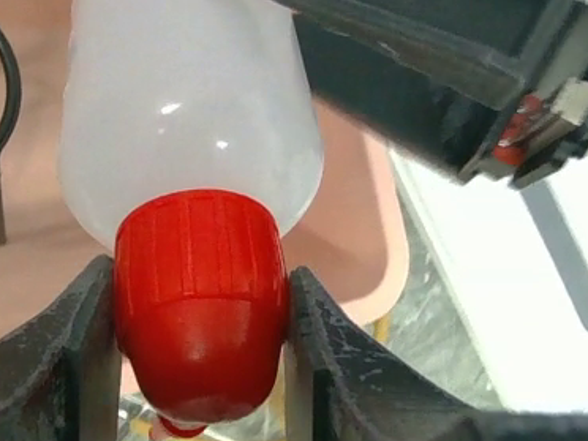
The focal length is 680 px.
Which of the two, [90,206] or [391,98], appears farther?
[391,98]

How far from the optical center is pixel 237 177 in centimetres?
12.8

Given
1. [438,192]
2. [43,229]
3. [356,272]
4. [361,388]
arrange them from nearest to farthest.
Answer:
[361,388]
[356,272]
[43,229]
[438,192]

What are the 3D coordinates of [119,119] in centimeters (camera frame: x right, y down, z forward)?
(-3.2, -1.9, 12.2)

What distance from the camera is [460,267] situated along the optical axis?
49.6 centimetres

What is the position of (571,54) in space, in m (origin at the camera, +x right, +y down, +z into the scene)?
(0.055, -0.033, 0.140)

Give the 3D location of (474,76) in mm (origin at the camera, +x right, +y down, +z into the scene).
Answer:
(33, -27, 129)

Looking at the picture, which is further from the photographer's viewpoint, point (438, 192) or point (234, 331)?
point (438, 192)

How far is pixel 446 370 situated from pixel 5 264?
0.31m

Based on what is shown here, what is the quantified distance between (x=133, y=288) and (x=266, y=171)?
3.4 cm

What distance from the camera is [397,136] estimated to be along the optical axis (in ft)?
0.72

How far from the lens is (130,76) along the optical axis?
0.406 ft

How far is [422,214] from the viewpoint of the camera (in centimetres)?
49.2

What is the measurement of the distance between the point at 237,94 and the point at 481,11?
0.165 ft

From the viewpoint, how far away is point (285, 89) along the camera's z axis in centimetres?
13.7

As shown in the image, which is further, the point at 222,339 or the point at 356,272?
the point at 356,272

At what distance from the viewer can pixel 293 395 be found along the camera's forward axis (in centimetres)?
12.6

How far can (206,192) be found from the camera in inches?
4.75

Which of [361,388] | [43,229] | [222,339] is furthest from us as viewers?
[43,229]

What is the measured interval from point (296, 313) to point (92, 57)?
6.3 centimetres

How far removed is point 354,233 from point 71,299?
0.693 feet

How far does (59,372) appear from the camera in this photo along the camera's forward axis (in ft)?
0.28

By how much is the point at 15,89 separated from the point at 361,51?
0.432ft
